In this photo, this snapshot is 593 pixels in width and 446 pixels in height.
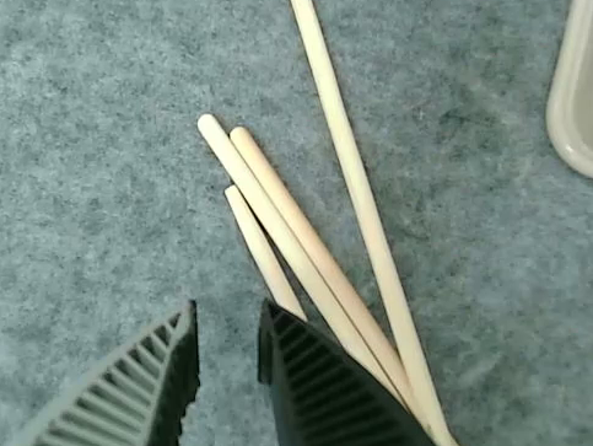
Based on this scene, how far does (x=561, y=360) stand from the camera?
0.525ft

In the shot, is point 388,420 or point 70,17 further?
point 70,17

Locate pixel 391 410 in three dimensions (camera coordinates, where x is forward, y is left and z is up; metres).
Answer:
(0.094, -0.016, -0.032)

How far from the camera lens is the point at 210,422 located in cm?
14.9

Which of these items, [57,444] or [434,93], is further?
[434,93]

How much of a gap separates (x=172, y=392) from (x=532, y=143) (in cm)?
12.9

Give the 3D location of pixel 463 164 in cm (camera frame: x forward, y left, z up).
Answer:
(16.8, -4.9, 1.7)

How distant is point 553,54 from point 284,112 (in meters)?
0.085

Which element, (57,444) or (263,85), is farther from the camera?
(263,85)

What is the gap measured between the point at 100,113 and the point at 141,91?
1.4cm

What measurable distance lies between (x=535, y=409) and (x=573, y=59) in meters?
0.104

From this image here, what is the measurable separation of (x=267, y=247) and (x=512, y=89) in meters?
0.089

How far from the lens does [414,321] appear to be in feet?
0.524

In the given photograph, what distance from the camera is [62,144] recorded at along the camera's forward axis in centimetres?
15.9

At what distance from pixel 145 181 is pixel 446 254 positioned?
0.294 feet

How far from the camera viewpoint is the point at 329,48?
17.2 centimetres

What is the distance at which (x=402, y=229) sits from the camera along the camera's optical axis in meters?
0.164

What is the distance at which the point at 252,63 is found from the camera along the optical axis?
0.168m

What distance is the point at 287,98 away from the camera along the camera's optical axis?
0.167 metres

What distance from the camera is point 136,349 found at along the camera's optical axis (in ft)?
0.356

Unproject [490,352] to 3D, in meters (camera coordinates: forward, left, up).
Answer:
(0.159, -0.055, -0.037)
